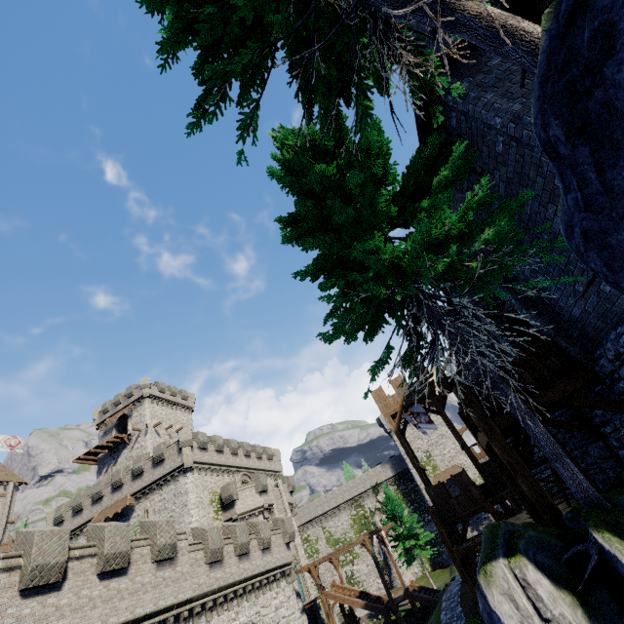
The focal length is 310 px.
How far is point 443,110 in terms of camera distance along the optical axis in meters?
7.63

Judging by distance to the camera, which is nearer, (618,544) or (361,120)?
(618,544)

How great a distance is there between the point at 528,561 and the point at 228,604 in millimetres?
21885

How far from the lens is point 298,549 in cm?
3544

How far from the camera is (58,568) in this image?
12.5 metres

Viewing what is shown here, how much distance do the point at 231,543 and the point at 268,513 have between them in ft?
49.0

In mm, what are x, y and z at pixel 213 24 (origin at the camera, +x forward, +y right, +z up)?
(4516, -1432, 4156)

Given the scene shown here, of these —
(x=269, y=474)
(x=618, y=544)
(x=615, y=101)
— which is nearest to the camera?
(x=615, y=101)

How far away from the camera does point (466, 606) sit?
1755cm

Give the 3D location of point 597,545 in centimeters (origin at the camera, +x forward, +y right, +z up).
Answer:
(469, 428, -351)

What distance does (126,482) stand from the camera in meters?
35.1

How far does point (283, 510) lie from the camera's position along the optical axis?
37781mm

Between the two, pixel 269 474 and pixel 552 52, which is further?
pixel 269 474

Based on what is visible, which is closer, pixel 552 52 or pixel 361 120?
pixel 552 52

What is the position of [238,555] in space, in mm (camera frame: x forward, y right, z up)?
(21297, -5025, -16605)

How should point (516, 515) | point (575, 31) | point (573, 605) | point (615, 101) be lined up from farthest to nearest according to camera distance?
point (516, 515) > point (573, 605) > point (575, 31) > point (615, 101)

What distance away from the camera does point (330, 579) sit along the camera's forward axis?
173 ft

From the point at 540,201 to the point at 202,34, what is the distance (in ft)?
22.3

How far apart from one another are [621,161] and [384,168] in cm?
580

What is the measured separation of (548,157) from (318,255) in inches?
308

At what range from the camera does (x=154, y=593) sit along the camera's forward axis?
50.9 feet

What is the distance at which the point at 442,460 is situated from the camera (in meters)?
51.4

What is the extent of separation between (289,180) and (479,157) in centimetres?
459
